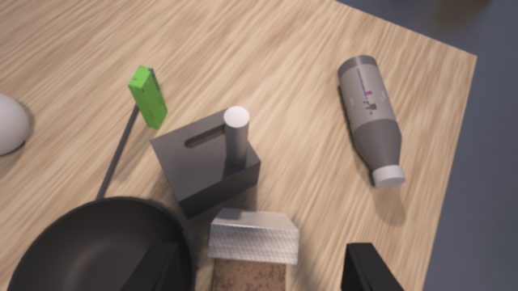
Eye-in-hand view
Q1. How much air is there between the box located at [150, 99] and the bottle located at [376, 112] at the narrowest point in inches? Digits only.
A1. 8.4

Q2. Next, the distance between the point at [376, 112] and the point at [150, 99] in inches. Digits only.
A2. 9.4

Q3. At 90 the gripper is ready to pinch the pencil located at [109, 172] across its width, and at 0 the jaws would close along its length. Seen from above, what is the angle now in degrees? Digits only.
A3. 82

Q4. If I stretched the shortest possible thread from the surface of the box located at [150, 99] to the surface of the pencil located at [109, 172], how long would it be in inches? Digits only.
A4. 0.6

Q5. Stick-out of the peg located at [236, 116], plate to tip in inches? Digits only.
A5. 2.4

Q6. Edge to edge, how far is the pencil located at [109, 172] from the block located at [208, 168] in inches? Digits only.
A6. 1.8

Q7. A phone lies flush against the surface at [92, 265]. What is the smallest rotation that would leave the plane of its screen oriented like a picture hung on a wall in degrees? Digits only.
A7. 90

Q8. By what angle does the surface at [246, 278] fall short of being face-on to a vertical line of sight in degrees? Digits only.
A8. 0

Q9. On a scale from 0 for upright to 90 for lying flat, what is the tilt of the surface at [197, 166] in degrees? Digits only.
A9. 90

